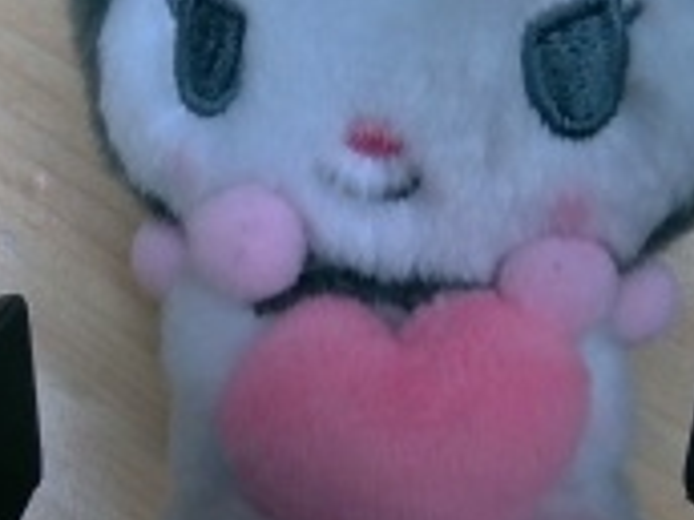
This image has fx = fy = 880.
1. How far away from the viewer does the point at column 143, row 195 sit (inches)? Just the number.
3
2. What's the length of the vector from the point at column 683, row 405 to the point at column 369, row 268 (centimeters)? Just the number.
7
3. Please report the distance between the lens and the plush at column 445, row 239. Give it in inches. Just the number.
3
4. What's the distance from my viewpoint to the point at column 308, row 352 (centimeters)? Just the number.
7
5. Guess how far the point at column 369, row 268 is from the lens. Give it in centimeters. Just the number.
8
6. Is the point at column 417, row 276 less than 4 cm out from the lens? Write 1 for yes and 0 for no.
0
